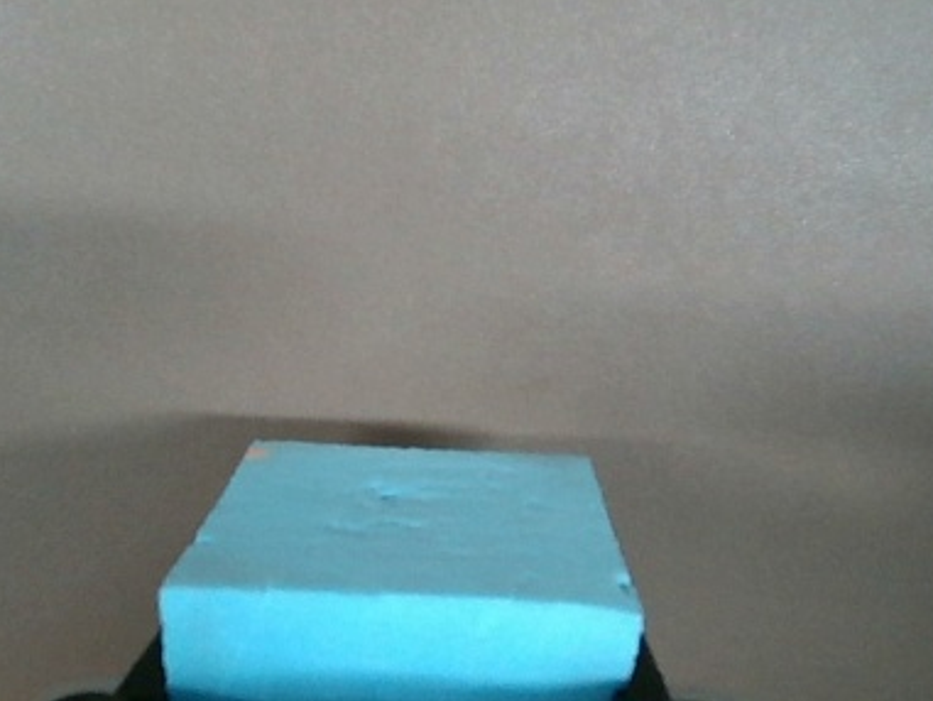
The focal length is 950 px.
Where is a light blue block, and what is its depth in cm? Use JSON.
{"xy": [402, 628], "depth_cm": 11.9}
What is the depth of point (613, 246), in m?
0.21
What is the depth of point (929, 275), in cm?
22.6
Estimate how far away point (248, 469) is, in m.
0.16
